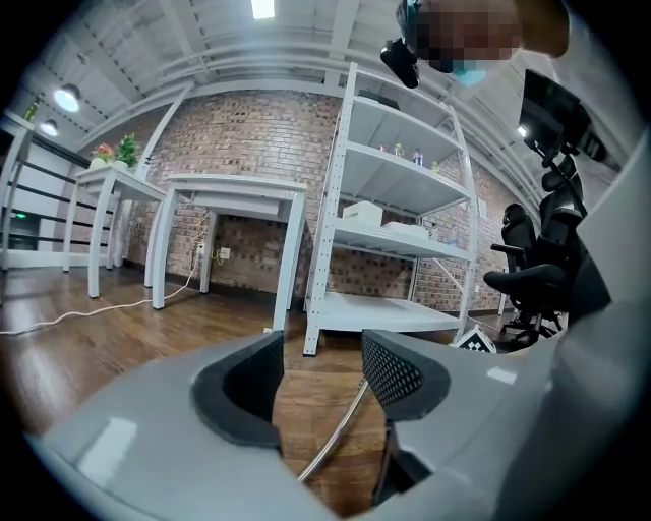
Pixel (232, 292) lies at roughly 45.4 inches from the camera.
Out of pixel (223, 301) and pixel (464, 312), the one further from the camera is pixel (223, 301).
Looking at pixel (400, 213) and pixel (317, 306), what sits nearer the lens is pixel (317, 306).
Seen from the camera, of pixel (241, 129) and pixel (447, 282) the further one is pixel (447, 282).
